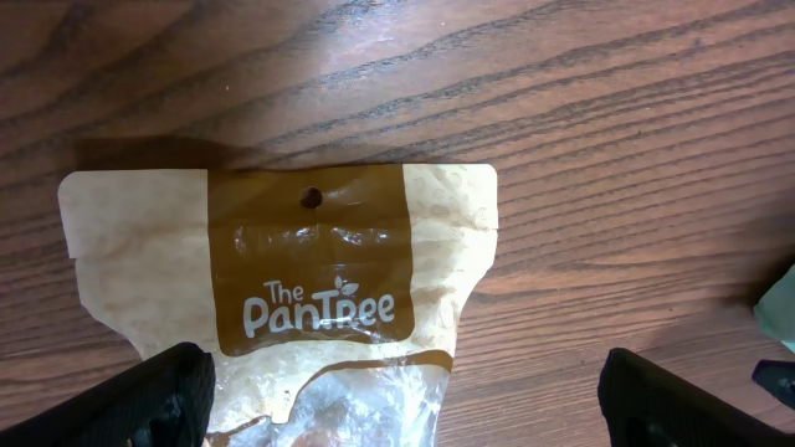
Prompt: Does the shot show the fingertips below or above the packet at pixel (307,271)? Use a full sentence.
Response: The fingertips appear below the packet at pixel (307,271) in the shot.

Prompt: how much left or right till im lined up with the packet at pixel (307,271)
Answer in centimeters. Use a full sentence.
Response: To line the gripper up with the packet, it needs to move 3.1 cm to the left.

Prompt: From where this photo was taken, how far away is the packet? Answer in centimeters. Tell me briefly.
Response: Measured from the camera, the packet is 13.9 cm away.

